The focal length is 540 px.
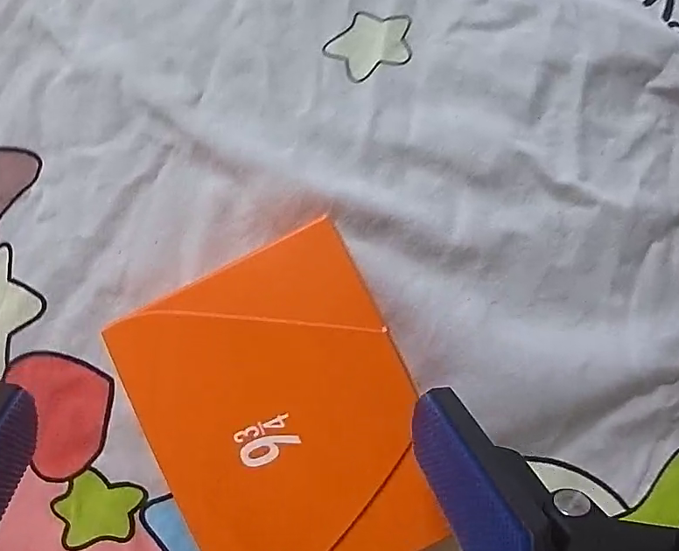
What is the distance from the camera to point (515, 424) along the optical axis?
167 millimetres

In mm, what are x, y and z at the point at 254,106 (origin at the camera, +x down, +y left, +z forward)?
(-60, 29, 183)

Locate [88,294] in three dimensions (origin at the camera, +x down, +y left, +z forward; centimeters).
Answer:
(0.7, 8.7, 17.5)

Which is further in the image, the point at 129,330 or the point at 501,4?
the point at 501,4

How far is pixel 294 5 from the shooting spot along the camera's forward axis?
0.188 meters

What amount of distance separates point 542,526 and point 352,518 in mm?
77

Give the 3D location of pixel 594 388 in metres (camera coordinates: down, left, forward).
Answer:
(0.039, -0.089, 0.168)

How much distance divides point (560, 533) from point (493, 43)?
0.168 meters

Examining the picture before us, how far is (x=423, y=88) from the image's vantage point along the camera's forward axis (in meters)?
0.182

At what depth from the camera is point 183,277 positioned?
0.174 metres

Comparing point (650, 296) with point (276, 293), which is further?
point (650, 296)

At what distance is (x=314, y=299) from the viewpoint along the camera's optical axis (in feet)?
0.486

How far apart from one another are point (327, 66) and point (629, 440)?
0.173 metres

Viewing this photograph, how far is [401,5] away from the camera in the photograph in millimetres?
187

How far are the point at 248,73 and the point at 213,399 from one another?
11.5 centimetres

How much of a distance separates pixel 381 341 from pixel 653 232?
11.4cm

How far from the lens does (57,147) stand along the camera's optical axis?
0.600 feet

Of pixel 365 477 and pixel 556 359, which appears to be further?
pixel 556 359

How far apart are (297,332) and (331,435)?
3.0 cm

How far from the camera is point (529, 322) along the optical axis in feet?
0.560

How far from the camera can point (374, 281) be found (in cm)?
17.1
